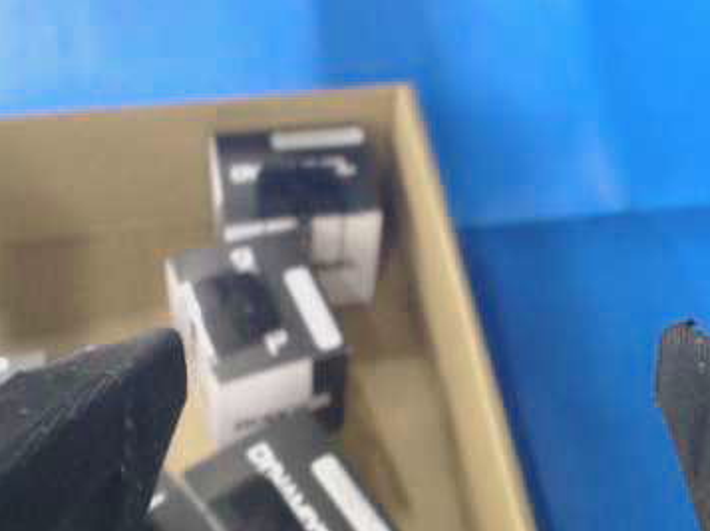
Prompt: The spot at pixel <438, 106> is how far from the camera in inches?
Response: Approx. 23.3 inches.

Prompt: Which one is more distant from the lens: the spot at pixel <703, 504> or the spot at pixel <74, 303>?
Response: The spot at pixel <74, 303>.

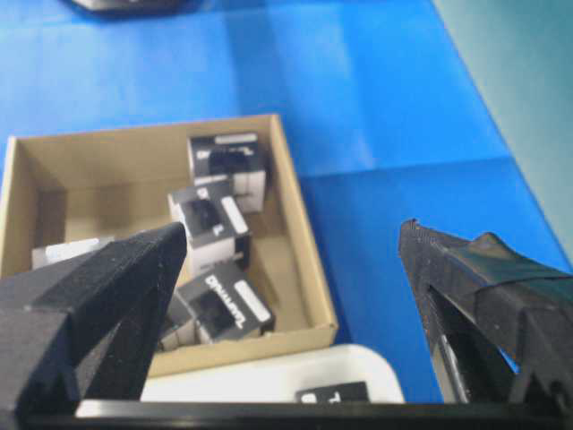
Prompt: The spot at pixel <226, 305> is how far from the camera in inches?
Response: Approx. 15.8 inches.

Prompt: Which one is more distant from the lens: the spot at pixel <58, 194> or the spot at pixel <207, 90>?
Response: The spot at pixel <207, 90>.

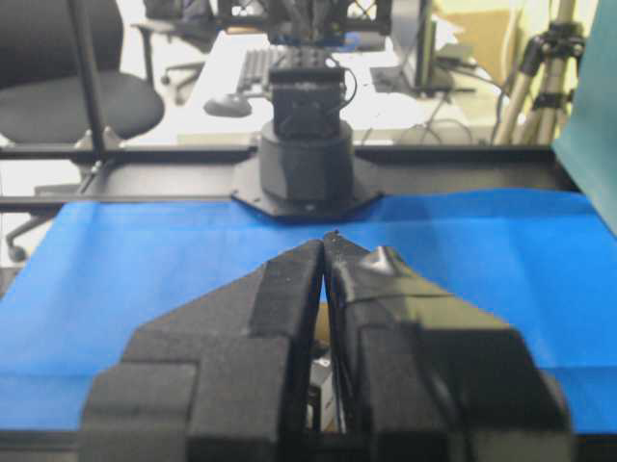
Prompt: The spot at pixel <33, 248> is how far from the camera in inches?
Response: Approx. 30.7 inches.

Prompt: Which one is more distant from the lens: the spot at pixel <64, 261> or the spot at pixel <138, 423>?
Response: The spot at pixel <64, 261>.

